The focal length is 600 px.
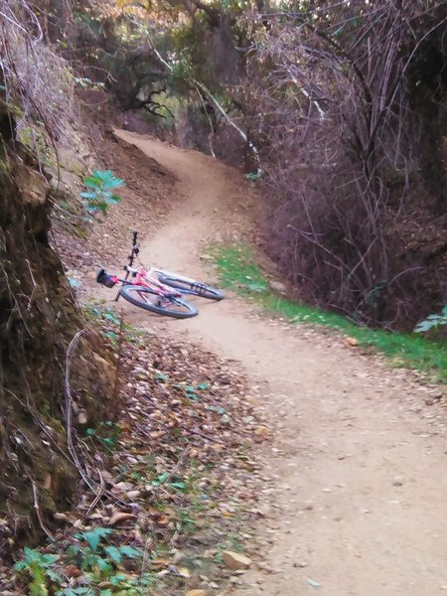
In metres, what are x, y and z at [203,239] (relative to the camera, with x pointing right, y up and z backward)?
(-0.47, 1.35, -13.86)

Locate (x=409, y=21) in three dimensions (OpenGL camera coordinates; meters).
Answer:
(2.69, 4.00, -8.62)

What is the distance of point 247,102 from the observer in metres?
16.5

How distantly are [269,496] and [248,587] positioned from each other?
3.71 ft

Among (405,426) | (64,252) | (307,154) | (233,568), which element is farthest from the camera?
(307,154)

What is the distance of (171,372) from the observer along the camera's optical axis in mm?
5785

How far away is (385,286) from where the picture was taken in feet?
35.5

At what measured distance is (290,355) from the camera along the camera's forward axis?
7262mm

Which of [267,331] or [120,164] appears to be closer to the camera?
[267,331]

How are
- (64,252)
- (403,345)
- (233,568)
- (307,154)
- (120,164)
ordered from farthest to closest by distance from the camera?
(120,164) > (307,154) > (64,252) > (403,345) > (233,568)

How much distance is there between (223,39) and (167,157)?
14.4ft

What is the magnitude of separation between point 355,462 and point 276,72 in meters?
8.81

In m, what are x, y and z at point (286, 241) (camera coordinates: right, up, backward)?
(1.40, 1.24, -13.21)

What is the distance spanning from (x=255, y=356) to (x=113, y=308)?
193cm

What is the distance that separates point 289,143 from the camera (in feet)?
41.8

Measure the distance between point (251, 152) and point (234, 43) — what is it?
3394 mm

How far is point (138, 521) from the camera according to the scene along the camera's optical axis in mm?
3307

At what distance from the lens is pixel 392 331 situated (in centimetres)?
916

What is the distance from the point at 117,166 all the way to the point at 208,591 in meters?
14.6

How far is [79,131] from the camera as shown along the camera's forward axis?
13.3m

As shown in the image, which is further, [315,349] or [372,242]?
[372,242]

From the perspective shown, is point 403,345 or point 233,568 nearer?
point 233,568

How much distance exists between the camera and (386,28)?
8.97m
